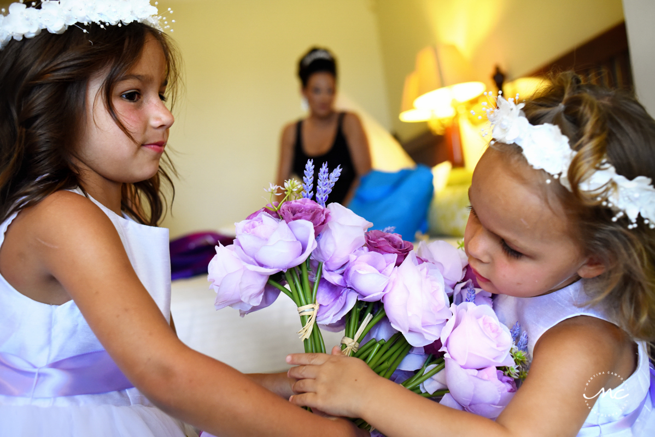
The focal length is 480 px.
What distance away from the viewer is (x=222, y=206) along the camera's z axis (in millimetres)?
4801

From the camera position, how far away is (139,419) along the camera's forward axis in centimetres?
74

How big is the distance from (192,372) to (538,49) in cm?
238

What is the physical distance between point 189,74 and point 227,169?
984mm

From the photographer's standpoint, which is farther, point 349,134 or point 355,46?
point 355,46

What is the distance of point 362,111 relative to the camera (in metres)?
4.75

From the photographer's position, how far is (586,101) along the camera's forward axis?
66 centimetres

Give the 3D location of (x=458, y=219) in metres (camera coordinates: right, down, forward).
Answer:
(0.61, 0.00, 2.25)

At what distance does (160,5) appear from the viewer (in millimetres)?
4887

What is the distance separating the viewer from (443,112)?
10.4 feet

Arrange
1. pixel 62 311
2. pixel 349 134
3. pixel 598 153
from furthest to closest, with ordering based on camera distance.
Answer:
pixel 349 134 > pixel 62 311 > pixel 598 153

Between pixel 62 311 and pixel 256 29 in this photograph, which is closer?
pixel 62 311

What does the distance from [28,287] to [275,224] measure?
40 centimetres

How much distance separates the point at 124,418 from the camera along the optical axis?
2.41 feet

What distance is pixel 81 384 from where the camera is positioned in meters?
0.76

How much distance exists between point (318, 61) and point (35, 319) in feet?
8.59

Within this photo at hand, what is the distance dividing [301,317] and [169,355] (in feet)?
0.61

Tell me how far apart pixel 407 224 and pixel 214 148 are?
10.0ft

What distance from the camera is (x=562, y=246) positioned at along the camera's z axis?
68 cm

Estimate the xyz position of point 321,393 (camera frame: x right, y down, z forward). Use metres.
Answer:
(-0.01, 0.23, 0.62)

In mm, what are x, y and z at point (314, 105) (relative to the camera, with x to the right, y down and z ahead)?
(-83, -730, 3100)

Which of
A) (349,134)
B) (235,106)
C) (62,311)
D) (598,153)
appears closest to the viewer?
(598,153)

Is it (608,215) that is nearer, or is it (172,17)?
(608,215)
